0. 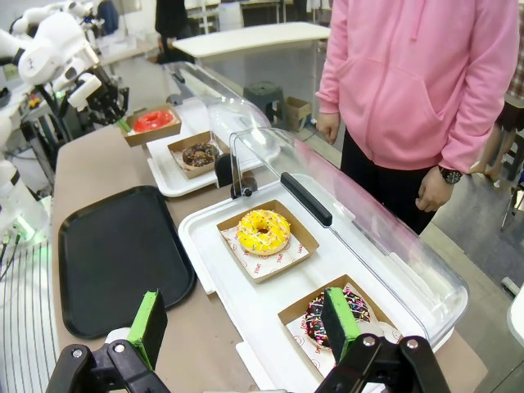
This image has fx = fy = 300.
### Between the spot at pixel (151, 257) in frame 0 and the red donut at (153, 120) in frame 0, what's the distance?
32.1 centimetres.

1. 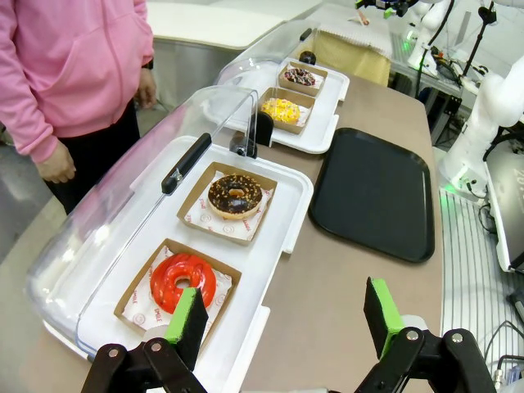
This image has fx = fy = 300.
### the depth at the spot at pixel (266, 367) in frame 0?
37.1 centimetres.

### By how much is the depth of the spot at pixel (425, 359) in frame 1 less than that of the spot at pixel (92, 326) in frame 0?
33.8 centimetres.

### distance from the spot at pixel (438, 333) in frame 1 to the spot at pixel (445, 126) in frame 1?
191.8 centimetres.

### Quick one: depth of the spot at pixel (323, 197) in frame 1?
57.5 centimetres.

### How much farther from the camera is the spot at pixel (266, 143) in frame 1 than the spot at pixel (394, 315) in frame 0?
23.8 centimetres.

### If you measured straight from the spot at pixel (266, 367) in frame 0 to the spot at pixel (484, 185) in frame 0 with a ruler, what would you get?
199.6 centimetres.

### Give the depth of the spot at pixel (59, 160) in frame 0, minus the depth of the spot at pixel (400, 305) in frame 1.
38.9 centimetres.

